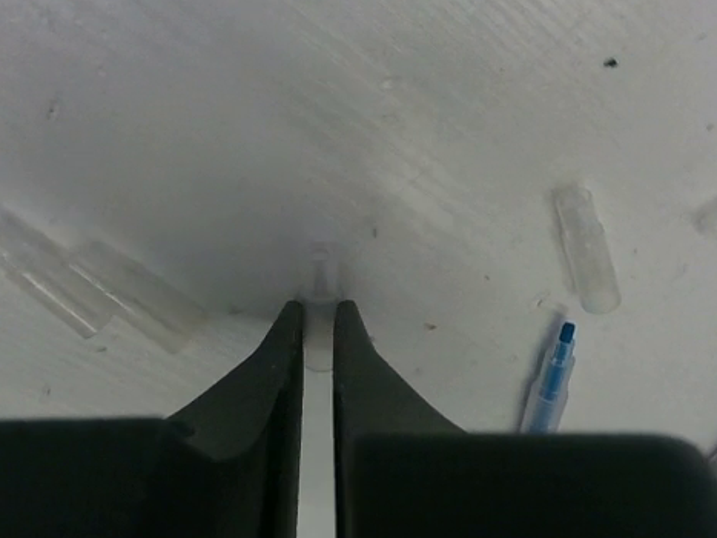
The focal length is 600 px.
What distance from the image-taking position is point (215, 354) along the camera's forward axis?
0.155m

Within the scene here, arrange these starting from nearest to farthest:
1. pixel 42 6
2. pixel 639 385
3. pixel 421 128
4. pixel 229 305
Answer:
pixel 42 6
pixel 421 128
pixel 229 305
pixel 639 385

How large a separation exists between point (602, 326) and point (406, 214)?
0.067 meters

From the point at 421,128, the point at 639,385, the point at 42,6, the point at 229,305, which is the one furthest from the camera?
the point at 639,385

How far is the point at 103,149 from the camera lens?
12.3cm

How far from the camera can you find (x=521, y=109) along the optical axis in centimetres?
12.7

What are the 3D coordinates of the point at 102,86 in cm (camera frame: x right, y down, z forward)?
(-5.1, -3.6, 11.6)

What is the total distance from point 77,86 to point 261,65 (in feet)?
0.120

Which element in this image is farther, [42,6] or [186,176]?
[186,176]

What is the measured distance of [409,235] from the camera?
142 millimetres

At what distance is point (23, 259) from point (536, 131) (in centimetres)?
11.9

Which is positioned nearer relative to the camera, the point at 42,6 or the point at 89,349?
the point at 42,6

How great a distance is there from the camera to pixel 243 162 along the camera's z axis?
12.7 centimetres

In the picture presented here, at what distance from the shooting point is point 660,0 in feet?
0.386

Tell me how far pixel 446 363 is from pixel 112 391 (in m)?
0.090

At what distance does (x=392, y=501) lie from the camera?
0.113ft

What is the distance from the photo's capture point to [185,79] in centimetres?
11.7

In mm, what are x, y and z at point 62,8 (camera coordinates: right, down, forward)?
(-55, -48, 107)

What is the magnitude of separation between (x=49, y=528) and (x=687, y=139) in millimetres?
145

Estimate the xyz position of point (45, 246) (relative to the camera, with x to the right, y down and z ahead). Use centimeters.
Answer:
(-7.1, -0.5, 13.4)

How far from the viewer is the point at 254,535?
6.8cm

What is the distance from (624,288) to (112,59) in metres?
0.133

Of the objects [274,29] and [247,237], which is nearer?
[274,29]
